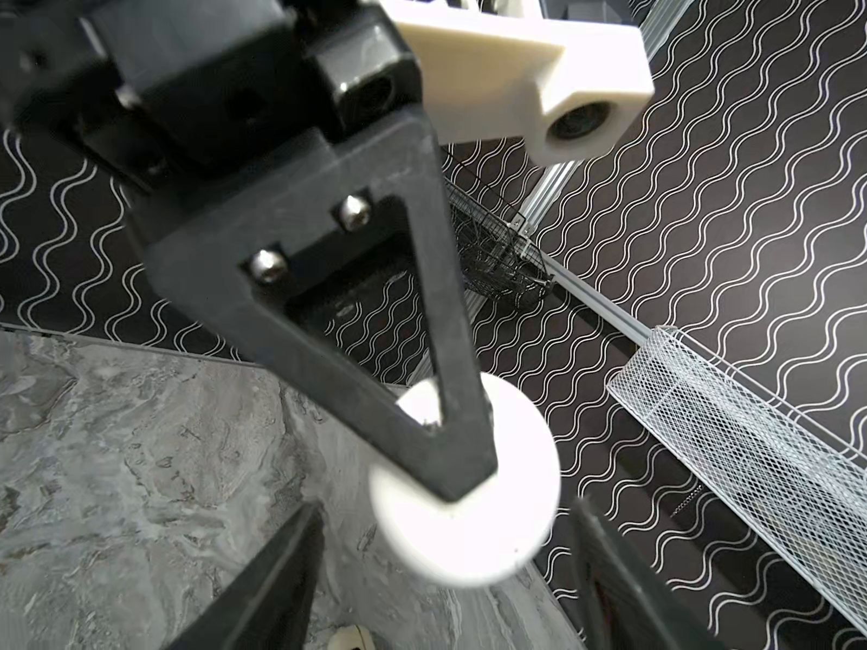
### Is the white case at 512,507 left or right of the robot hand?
right

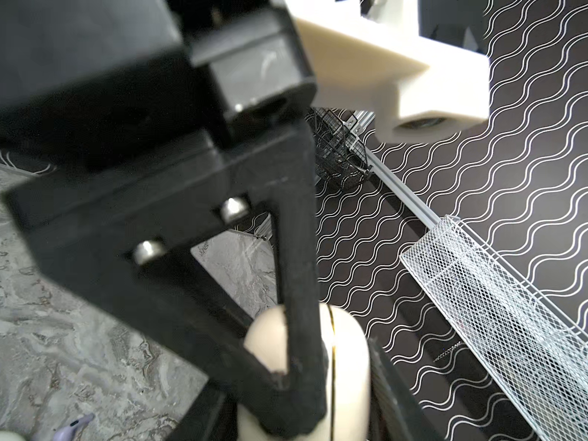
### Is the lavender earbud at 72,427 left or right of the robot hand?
left

